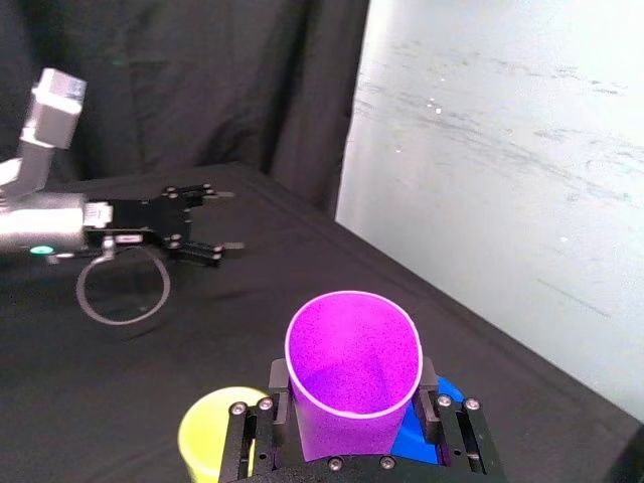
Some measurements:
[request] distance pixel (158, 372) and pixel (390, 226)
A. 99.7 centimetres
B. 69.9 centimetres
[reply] B
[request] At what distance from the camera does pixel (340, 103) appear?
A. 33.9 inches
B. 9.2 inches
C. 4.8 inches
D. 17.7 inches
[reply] A
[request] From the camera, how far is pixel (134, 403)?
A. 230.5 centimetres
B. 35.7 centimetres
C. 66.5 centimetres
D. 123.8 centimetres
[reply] B
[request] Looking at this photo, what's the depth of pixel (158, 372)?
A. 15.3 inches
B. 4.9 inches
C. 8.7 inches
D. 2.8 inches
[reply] A
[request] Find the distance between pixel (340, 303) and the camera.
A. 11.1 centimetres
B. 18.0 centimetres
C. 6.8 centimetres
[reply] B
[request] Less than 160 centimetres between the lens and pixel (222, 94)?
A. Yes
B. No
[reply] A
